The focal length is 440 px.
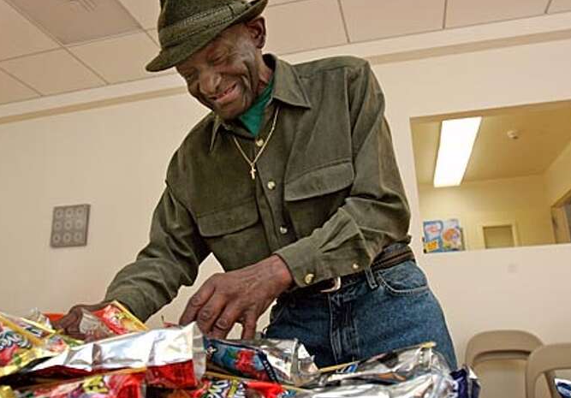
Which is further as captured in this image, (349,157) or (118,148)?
(118,148)

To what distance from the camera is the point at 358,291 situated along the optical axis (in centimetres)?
76

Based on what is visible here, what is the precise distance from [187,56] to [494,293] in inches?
78.8

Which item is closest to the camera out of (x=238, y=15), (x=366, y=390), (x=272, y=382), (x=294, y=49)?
(x=366, y=390)

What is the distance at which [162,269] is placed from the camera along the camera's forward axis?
31.0 inches

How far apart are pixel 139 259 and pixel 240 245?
0.19 metres

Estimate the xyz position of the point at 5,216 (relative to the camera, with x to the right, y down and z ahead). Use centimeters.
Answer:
(-188, 12, 300)

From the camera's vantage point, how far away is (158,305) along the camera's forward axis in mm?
716

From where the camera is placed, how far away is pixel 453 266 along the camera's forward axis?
222 centimetres

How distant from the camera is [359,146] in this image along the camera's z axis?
0.78 metres

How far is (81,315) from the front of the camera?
0.45m

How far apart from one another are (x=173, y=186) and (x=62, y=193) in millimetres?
2320

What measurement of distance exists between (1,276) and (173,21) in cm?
283

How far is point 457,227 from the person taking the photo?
2.54 meters

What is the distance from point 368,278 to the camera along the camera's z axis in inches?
30.0

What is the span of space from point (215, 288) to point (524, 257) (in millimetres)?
2098

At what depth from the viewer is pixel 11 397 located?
0.84 feet

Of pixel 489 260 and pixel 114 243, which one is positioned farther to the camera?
pixel 114 243

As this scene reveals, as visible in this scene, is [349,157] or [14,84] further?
[14,84]

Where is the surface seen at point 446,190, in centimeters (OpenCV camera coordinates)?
(200, -10, 545)

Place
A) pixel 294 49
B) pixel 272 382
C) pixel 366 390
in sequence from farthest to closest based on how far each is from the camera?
pixel 294 49
pixel 272 382
pixel 366 390

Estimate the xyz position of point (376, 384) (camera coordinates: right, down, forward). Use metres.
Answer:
(0.07, 0.13, 0.31)

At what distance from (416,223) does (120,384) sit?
85.2 inches
